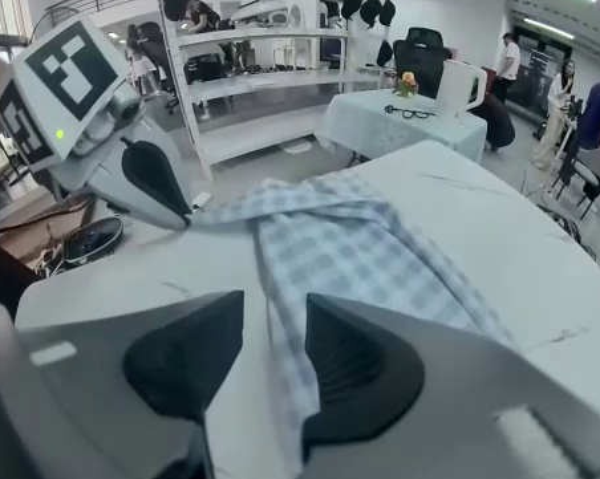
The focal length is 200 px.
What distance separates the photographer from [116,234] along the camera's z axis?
98.4cm

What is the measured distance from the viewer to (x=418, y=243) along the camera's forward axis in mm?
182

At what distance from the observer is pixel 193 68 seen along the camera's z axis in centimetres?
166.0

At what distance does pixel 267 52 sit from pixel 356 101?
4698 mm

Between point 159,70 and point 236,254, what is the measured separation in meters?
2.639

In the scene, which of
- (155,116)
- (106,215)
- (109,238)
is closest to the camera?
(109,238)

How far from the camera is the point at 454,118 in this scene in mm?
659

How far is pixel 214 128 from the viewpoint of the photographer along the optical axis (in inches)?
66.11

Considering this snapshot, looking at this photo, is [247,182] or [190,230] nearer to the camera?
[190,230]

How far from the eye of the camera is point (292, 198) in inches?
8.29

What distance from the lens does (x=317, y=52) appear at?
2976 millimetres

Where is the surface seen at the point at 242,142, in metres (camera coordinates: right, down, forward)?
(-0.480, -0.802, 1.486)

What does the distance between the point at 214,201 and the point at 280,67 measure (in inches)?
173.89

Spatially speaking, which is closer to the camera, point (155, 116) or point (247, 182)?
point (247, 182)

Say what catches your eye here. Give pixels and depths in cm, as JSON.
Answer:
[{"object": "garment", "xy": [367, 248], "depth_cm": 18.3}]

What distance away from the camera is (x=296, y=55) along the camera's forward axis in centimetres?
307.3

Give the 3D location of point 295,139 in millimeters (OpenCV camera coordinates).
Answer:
(-33, -1002, 1854)

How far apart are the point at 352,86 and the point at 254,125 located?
1.425 metres
